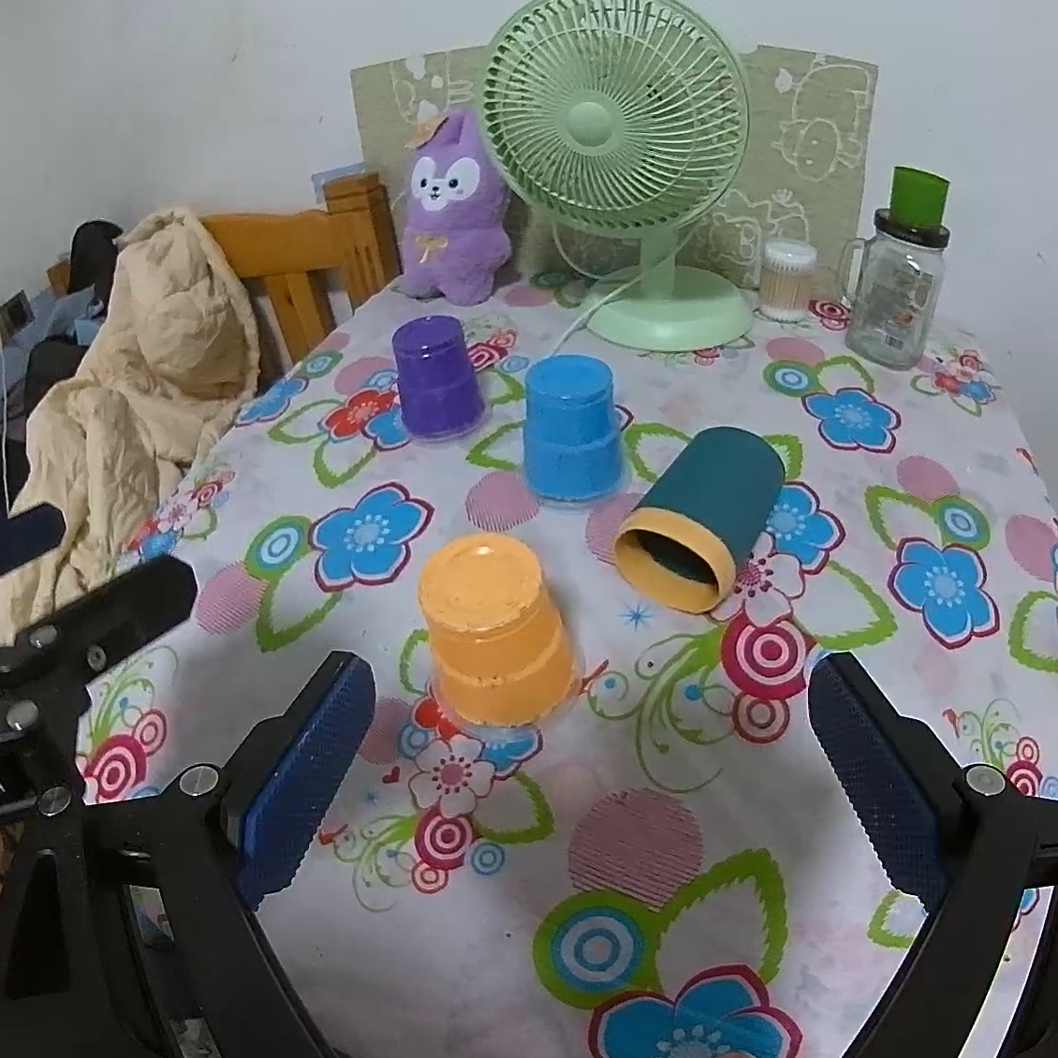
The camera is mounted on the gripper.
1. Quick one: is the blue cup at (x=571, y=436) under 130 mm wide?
Yes.
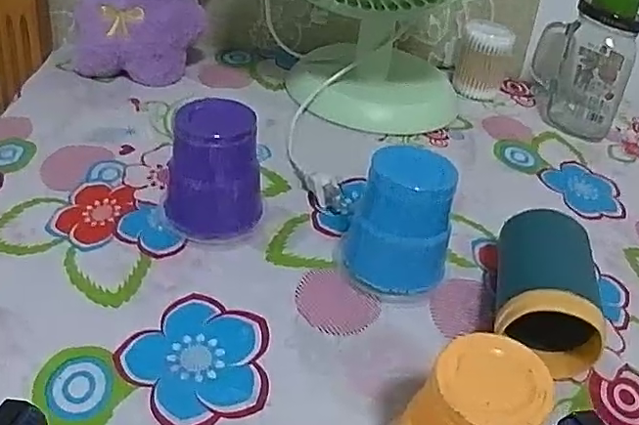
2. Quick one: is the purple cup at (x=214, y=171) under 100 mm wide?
Yes.
